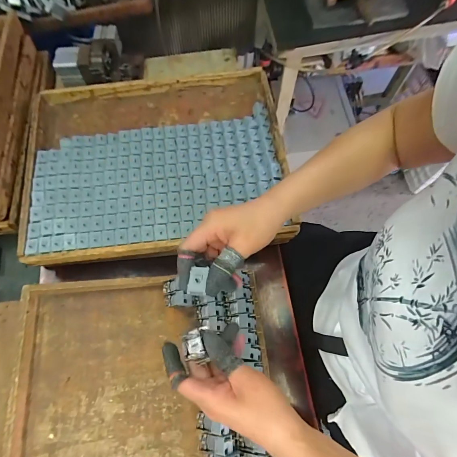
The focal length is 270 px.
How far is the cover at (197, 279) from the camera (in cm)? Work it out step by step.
Opposite edges: (199, 266), (196, 296)
Actual span: about 3.3 cm
Span in pixels = sqrt((199 - 196)^2 + (296 - 266)^2) = 30 px
Depth = focal length * actual span / span in pixels = 270 * 3.3 / 30 = 29.7 cm
